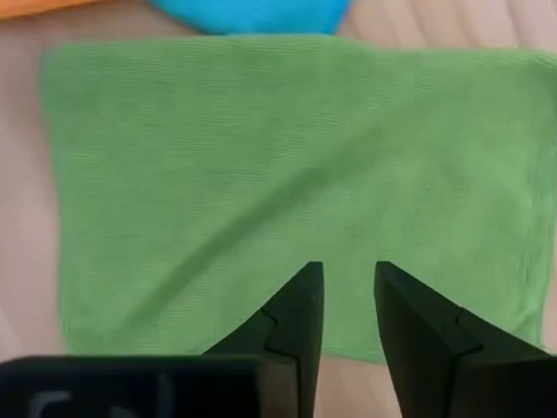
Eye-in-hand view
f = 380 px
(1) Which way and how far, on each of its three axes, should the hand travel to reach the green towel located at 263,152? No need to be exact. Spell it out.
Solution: Left four centimetres, up one centimetre and forward twelve centimetres.
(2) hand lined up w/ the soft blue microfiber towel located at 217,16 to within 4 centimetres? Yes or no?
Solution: No.
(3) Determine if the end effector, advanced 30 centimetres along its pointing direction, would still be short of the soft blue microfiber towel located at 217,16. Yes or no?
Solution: No.
